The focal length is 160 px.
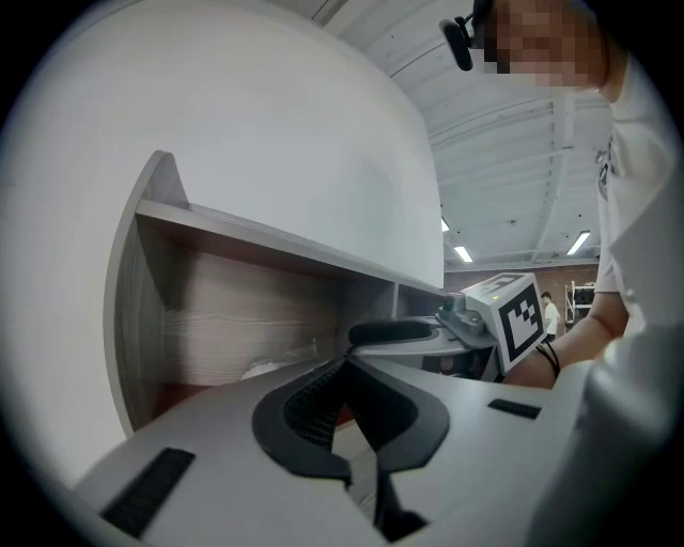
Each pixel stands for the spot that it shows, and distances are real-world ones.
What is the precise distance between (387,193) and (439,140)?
1.65 meters

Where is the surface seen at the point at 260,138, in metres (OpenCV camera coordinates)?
(-0.161, -0.267, 0.245)

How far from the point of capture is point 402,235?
52.6 cm

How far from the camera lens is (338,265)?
7.07 inches

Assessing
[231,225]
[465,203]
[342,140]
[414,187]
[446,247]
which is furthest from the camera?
[446,247]

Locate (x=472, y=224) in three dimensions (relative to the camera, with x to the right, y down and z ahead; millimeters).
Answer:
(2639, -958, 2642)

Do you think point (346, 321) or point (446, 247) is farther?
point (446, 247)

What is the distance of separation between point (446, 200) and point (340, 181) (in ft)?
8.76

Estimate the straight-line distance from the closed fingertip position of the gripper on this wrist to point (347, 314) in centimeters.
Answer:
20.5

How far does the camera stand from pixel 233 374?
0.670 feet

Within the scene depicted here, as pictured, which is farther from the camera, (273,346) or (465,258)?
(465,258)

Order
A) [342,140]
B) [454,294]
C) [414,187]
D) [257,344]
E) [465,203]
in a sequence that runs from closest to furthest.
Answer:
[454,294] < [257,344] < [342,140] < [414,187] < [465,203]

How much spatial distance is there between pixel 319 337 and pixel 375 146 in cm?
61.6

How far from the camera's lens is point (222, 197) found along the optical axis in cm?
21.2

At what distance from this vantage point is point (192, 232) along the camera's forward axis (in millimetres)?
109

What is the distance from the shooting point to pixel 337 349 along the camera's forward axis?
315 millimetres

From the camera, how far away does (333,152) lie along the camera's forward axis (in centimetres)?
35.8

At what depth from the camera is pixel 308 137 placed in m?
0.31

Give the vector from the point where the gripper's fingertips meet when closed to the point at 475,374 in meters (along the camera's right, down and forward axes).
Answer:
(0.118, 0.043, 0.001)

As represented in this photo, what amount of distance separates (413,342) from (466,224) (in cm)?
371.7

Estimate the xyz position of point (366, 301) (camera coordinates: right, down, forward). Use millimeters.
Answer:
(44, 52, 281)

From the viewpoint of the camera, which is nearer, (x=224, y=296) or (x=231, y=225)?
(x=231, y=225)

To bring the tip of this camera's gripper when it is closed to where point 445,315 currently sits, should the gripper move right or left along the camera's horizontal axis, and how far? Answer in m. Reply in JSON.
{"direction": "right", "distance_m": 0.116}

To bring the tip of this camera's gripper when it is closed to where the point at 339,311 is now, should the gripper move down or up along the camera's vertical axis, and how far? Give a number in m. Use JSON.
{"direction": "down", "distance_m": 0.030}

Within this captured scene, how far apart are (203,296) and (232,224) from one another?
155mm

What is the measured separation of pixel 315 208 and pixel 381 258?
0.738 feet

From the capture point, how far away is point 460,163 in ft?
4.83
